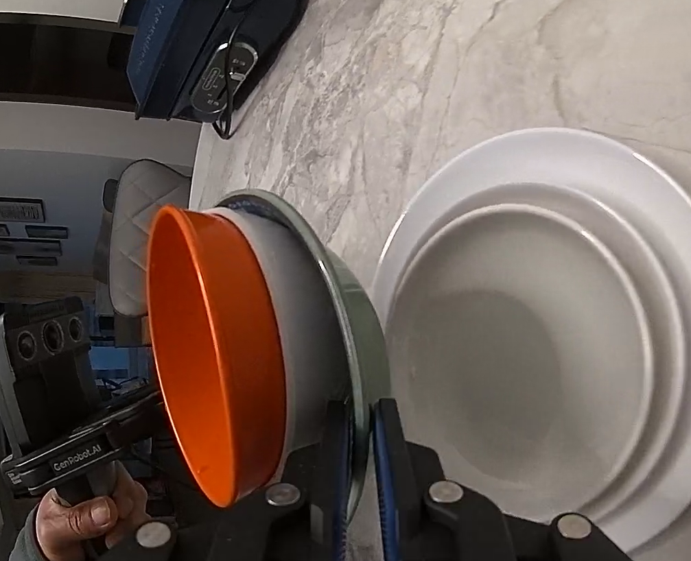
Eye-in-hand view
Which is farther out, the surface at column 323, row 149 or the surface at column 673, row 297? Return JSON.
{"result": "surface at column 323, row 149"}
How much more remote from the camera is the surface at column 89, row 221 than the surface at column 98, row 1, in millimeters? Return JSON.
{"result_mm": 1859}
Compute the depth of the surface at column 440, row 203 in camera coordinates. In millimeters, please. Return JSON.
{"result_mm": 219}
How far away from the viewer does the surface at column 341, row 129 sit, in millimeters? Return JSON.
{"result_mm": 352}
Can you estimate how far the surface at column 364, row 160 is from the surface at column 89, row 221, in millimeters? Return JSON.
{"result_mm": 3117}
Tell me how far into the scene the surface at column 364, row 160 sits, measured from the camera. In millimeters, please. Return JSON.
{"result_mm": 322}
What's the distance between the surface at column 341, row 129 and the surface at column 440, row 203, in millimeters? Return JSON.
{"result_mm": 171}
